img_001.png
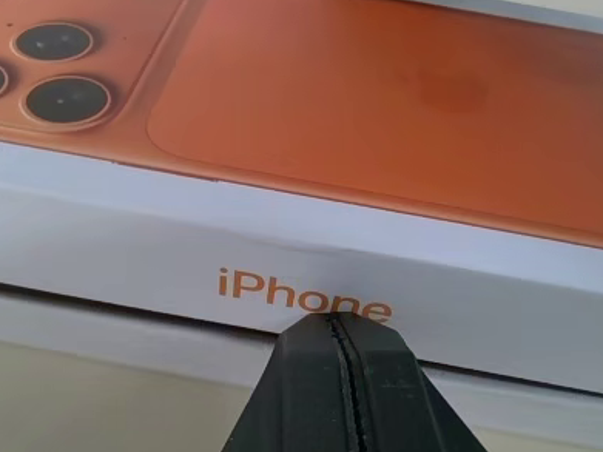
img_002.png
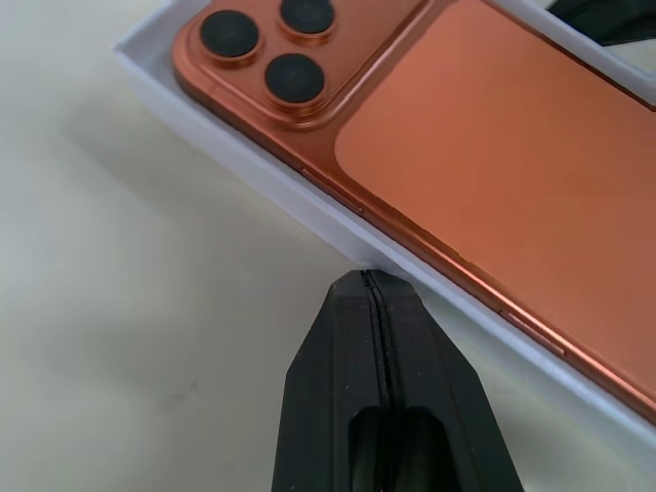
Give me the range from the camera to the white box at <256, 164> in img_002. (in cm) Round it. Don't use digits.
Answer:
nine centimetres
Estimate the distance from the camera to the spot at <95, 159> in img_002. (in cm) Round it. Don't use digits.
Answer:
ten centimetres
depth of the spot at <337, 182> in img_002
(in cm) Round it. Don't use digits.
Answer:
nine centimetres
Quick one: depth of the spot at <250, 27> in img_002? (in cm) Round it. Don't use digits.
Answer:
nine centimetres
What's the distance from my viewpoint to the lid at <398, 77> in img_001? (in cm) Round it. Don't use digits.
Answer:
twelve centimetres
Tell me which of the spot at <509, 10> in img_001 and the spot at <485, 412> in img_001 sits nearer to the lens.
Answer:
the spot at <485, 412> in img_001
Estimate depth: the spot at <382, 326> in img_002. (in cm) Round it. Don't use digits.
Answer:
seven centimetres
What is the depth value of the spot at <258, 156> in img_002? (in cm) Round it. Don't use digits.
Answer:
nine centimetres
